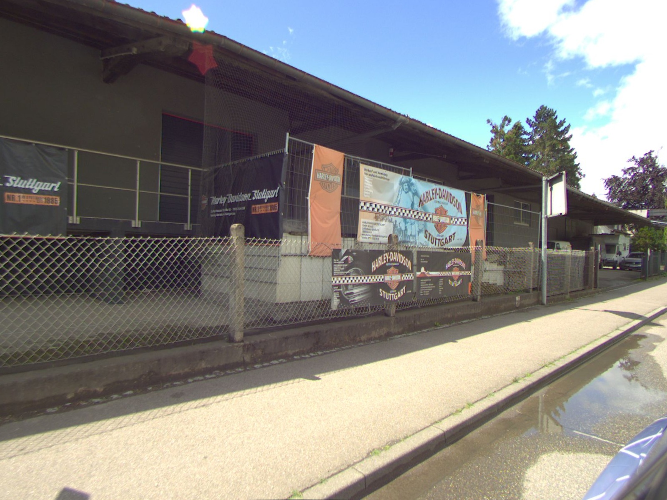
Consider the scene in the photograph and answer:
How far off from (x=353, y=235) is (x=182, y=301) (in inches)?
134

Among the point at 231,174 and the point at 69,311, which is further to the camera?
the point at 231,174

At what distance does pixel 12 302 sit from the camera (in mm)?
6622

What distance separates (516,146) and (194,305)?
64.0m

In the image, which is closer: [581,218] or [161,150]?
[161,150]

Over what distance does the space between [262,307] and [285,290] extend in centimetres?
55

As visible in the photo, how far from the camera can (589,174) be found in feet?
199

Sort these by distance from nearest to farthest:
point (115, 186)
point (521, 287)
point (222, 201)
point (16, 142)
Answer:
point (16, 142), point (222, 201), point (115, 186), point (521, 287)

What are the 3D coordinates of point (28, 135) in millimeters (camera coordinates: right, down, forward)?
(-5641, -2037, 7206)

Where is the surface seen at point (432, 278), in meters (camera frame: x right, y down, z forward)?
(1.71, 0.47, 7.36)

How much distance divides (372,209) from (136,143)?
207 inches

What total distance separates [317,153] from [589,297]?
11046 millimetres

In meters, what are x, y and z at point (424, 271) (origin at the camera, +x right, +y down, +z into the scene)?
(1.52, 0.34, 7.17)

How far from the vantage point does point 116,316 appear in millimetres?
6019

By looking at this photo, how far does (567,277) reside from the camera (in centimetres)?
1300

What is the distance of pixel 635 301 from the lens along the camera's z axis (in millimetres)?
13224

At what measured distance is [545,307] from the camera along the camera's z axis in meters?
10.4

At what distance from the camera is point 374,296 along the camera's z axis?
19.9ft

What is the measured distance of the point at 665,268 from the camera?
28153mm

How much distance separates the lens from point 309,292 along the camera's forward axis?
22.2ft

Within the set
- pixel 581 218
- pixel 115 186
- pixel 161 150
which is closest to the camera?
pixel 115 186

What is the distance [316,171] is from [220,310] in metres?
2.77

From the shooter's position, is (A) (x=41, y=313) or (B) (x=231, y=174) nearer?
(A) (x=41, y=313)
